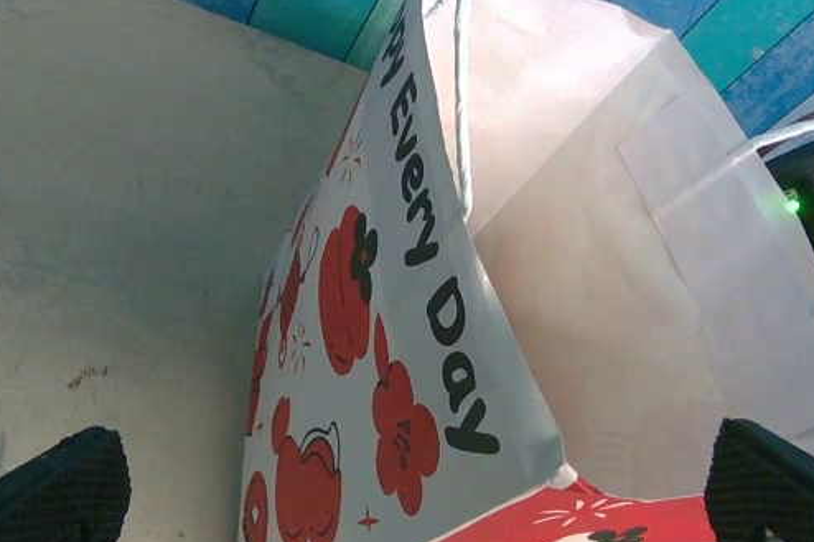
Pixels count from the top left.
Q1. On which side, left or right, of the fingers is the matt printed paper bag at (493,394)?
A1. right

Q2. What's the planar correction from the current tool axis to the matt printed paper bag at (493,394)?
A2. right 1.7cm / down 2.1cm

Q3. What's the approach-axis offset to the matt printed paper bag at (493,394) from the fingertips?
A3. 3.9cm

